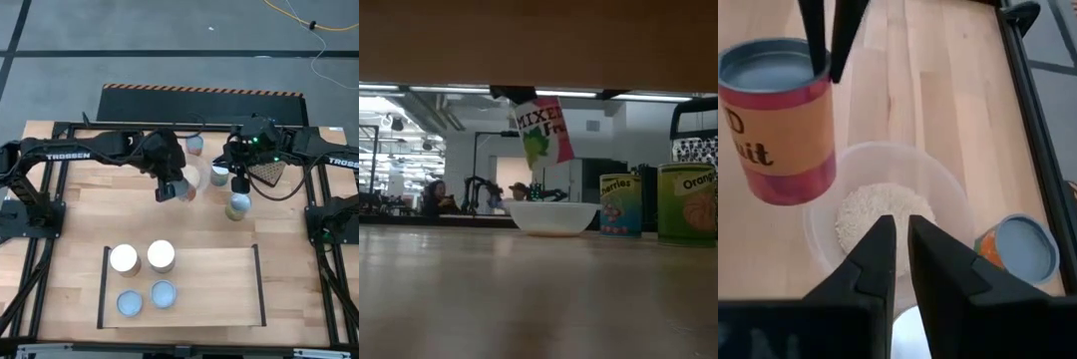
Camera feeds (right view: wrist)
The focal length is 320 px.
Check whether the distance from the camera to the surface at x=873, y=183 is below 200 millimetres. -> no
The surface at x=738, y=34 is how far from the camera? -> Depth: 402 millimetres.
By how much does the camera's distance to the surface at x=839, y=33 exceed its distance to the surface at x=961, y=296? -> Estimated 101 millimetres.
what's the real distance the rice bowl at x=889, y=199 to the surface at x=839, y=33 -> They're about 202 millimetres apart.
Quick one: the rice bowl at x=889, y=199 or the surface at x=965, y=86, which is farther out from the camera? -> Looks like the surface at x=965, y=86.
How far is the surface at x=814, y=28 from me, looking through this camera? -> Estimated at 161 millimetres.
i need the depth for the surface at x=802, y=206 -> Approximately 322 millimetres.
